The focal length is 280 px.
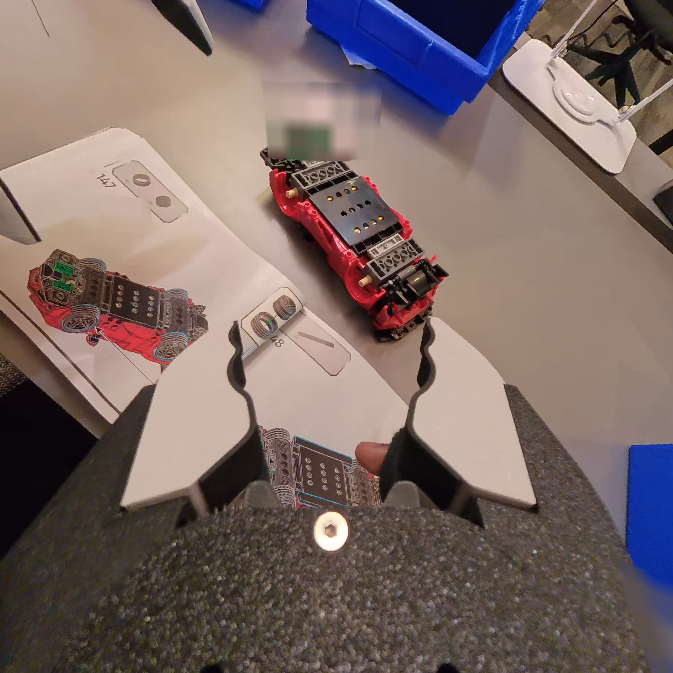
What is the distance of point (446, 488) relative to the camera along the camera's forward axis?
2.57 inches

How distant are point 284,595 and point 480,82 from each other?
39.3 centimetres

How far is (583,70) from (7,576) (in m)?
3.306

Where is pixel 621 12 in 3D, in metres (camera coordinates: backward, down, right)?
(-2.134, -2.452, 2.158)

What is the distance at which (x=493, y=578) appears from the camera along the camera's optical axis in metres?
0.045

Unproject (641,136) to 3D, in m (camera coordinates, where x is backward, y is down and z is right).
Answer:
(-2.003, -1.418, 2.167)

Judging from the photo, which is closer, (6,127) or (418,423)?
(418,423)

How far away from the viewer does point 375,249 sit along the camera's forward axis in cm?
20.2

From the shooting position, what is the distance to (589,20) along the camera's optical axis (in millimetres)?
2194

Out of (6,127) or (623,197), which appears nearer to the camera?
(6,127)

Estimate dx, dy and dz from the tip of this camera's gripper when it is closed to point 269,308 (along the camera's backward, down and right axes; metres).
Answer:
(-0.038, -0.009, -0.042)

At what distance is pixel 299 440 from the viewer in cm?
17.6

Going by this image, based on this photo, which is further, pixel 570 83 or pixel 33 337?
pixel 570 83

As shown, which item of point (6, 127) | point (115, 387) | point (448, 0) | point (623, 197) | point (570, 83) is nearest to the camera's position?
point (115, 387)

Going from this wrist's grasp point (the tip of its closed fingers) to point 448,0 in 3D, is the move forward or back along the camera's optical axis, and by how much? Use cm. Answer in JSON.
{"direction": "forward", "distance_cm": 18.9}

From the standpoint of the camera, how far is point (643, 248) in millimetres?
366

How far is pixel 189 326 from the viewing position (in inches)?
6.63

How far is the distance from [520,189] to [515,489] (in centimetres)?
38.3

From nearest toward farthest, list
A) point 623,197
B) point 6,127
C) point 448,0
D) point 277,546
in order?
point 277,546, point 6,127, point 448,0, point 623,197

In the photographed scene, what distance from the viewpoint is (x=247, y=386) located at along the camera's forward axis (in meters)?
0.177

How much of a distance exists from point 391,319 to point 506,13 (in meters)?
0.408

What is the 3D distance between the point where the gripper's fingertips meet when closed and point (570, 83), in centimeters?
58.9

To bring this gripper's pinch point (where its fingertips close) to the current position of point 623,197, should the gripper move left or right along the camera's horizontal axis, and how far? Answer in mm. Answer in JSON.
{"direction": "right", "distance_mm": 399}

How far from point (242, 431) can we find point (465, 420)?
0.193ft

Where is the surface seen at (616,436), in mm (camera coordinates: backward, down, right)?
(-262, 93, 260)

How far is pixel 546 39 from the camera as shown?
6.508 ft
